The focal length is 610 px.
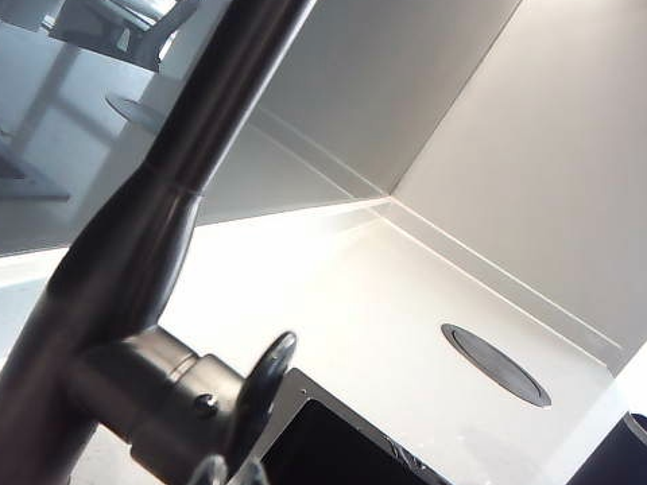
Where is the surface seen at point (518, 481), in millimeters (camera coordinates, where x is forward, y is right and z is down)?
(531, 165, 203)

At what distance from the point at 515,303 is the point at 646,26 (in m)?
0.597

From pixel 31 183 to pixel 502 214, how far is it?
3.806 feet

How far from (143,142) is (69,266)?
0.149 m

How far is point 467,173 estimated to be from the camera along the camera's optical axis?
1.331m

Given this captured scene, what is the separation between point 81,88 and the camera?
0.883 feet

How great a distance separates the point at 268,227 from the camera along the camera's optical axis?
2.000 feet

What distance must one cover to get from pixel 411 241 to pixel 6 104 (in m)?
1.149

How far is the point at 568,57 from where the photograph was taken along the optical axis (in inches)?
49.58

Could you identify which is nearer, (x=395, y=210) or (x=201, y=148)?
(x=201, y=148)

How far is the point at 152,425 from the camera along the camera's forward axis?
198mm

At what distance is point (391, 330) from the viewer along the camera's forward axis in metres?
0.709

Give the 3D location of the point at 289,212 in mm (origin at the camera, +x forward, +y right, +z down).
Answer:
(706, -40, -35)

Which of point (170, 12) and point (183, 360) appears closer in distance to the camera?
point (183, 360)

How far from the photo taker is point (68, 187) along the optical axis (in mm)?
301

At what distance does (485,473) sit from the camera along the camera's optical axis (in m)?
0.507

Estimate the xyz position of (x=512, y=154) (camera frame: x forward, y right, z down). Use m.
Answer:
(1.303, 0.395, -0.185)

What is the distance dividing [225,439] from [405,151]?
1033mm

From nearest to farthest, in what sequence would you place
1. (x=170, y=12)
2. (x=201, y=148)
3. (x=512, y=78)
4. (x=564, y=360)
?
(x=201, y=148), (x=170, y=12), (x=564, y=360), (x=512, y=78)

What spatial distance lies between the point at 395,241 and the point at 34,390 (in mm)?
1072

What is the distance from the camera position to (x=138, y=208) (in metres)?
0.199

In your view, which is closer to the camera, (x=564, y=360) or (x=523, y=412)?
(x=523, y=412)

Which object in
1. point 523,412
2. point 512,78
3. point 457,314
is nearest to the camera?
point 523,412
